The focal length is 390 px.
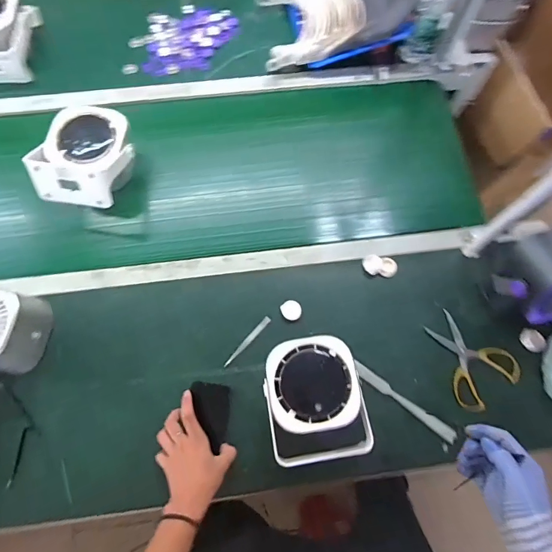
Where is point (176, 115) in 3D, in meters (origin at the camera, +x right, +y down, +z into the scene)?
(-0.263, -0.427, 1.042)

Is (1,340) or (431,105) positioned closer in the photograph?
(1,340)

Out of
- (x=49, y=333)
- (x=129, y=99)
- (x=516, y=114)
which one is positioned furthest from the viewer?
(x=516, y=114)

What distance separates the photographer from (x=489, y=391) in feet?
2.673

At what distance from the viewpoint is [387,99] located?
101.8 centimetres

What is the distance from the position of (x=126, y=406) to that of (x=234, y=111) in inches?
31.25

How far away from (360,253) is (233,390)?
1.213ft

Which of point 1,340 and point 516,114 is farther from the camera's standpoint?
point 516,114

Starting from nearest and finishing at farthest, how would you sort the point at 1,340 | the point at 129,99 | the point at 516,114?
the point at 1,340
the point at 129,99
the point at 516,114

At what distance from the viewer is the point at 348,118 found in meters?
1.047

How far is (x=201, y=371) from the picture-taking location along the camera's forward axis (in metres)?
0.748

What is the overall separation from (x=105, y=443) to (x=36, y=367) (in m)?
0.193

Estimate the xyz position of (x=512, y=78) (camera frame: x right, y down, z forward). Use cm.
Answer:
(61.7, -51.6, 102.4)

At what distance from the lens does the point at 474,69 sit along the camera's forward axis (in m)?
1.015

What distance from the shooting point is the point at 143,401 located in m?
0.712

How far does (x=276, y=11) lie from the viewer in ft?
3.312

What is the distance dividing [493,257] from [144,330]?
750 millimetres

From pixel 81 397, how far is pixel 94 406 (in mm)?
31

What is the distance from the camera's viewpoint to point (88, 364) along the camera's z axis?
0.710 metres

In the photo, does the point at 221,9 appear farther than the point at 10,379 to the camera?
Yes

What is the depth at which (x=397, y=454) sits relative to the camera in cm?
70.1

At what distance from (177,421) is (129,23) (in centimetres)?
95.4

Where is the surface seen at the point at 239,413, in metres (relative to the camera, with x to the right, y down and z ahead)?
(-0.067, 0.253, 0.721)
